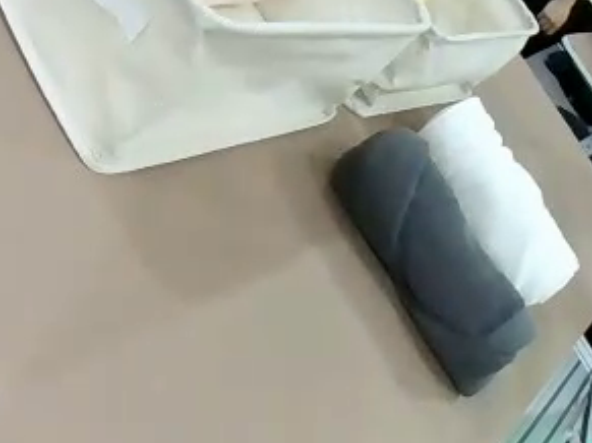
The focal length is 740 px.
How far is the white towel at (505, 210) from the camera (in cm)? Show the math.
Physical size ≈ 20.5 cm
Edge pixels: (440, 112), (558, 289)
Size in the image = √((558 - 440)² + (289 - 112)²) = 213 px
Distance from the camera = focal length · physical size / size in the image = 740 · 20.5 / 213 = 71.2 cm
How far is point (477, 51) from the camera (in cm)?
72.8
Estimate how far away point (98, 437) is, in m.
0.361
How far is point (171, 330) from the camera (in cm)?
42.7
